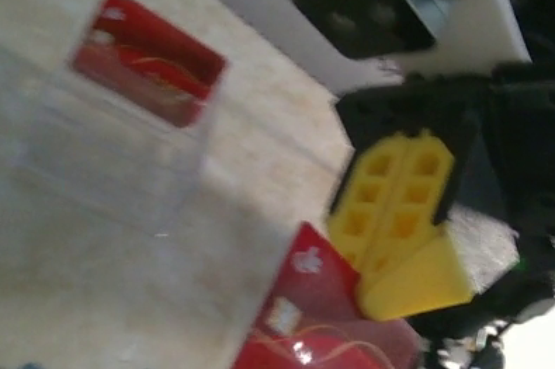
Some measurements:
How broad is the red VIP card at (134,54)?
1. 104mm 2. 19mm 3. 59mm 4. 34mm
3. 59mm
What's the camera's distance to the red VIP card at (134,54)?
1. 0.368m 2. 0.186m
1. 0.368m
